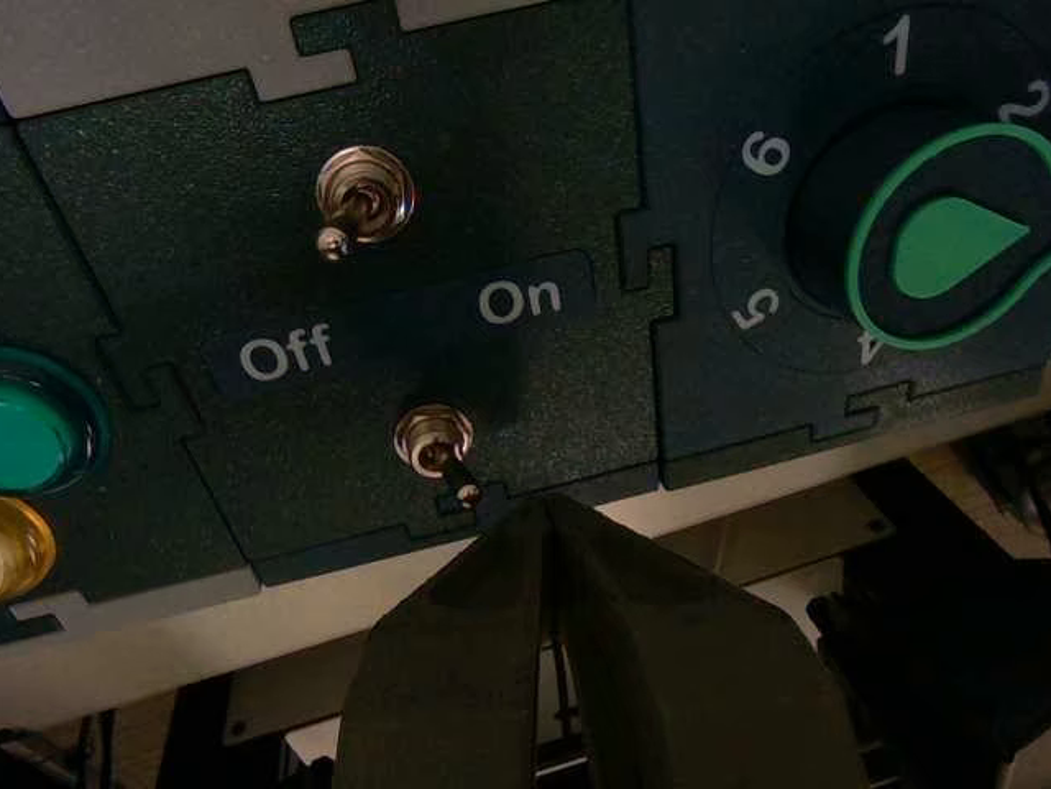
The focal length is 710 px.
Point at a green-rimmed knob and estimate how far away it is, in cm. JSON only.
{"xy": [954, 239], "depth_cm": 12.5}
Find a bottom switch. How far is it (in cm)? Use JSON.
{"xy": [436, 442], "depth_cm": 14.9}
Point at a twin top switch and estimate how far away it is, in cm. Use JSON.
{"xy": [363, 194], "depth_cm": 11.8}
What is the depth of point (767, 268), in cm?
14.6
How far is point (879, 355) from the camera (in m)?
0.162
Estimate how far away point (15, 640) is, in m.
0.165
